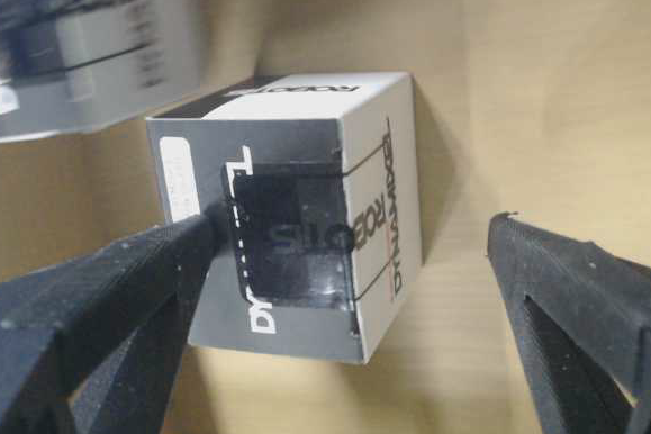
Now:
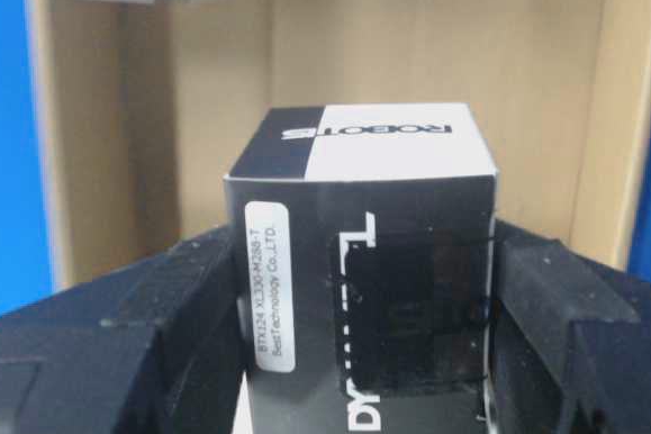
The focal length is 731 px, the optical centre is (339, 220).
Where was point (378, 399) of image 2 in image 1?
moved
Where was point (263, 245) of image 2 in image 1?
moved
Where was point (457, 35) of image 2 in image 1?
[508, 82]
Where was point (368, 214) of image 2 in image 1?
moved
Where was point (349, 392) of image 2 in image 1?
moved
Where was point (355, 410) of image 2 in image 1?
moved
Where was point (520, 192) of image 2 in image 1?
out of view
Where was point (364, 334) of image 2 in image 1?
moved
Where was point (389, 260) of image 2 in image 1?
moved
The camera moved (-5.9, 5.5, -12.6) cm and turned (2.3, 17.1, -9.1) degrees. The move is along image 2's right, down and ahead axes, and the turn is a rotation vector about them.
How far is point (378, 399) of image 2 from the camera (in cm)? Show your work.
Match in image 1: it moved, so can't triangulate
Depth ≈ 13.7 cm
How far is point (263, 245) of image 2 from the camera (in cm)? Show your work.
Match in image 1: it moved, so can't triangulate
Depth ≈ 12.8 cm
